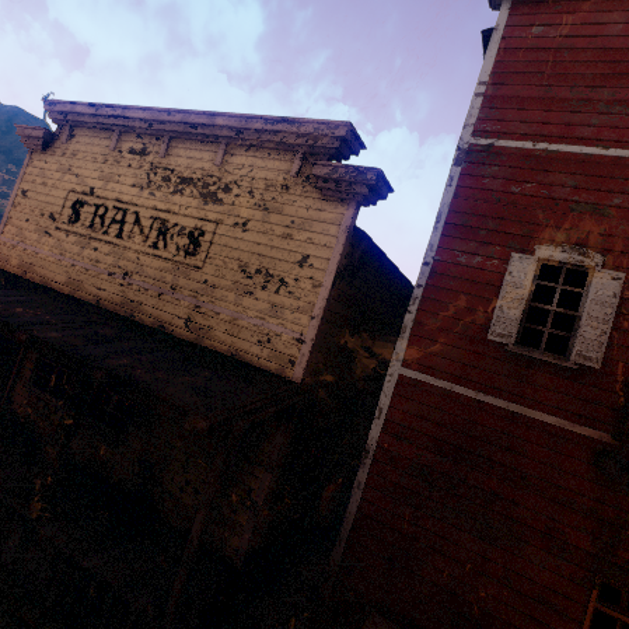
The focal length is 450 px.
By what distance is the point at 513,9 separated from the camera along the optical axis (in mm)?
7520

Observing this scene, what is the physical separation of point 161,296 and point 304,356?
3.62 meters

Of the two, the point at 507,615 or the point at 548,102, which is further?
the point at 548,102

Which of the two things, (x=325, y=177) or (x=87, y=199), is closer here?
(x=325, y=177)

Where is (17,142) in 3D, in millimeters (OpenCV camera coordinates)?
(-36919, -21453, 55221)

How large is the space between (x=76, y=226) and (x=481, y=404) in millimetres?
10008

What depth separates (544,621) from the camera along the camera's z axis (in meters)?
5.94

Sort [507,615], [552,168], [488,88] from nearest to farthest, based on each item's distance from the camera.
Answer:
[507,615], [552,168], [488,88]

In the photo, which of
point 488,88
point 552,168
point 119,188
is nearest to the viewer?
point 552,168

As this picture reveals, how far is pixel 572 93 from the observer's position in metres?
6.90

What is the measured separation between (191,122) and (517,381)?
26.9ft

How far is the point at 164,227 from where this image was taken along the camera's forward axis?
9.77 metres

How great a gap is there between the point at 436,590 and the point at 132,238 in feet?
29.3

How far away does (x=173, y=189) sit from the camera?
9.87m

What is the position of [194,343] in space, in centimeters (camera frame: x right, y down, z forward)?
(-236, 57, 879)

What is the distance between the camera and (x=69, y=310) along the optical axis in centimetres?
928

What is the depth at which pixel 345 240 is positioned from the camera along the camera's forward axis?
26.0 feet

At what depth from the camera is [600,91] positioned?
6746mm

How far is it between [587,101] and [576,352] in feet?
12.7

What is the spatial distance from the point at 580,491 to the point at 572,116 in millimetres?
5478

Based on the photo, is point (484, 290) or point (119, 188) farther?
point (119, 188)

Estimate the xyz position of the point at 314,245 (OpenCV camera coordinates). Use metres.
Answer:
(0.00, -1.26, 8.18)

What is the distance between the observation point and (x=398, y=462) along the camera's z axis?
7.03 meters
